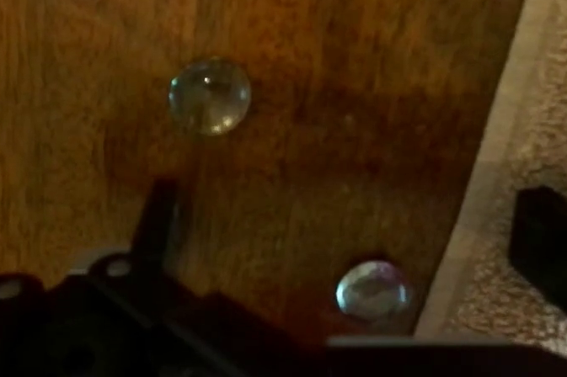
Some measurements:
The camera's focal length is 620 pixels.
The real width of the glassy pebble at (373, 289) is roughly 0.7 inches.
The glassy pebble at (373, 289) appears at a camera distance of 6.4 inches.
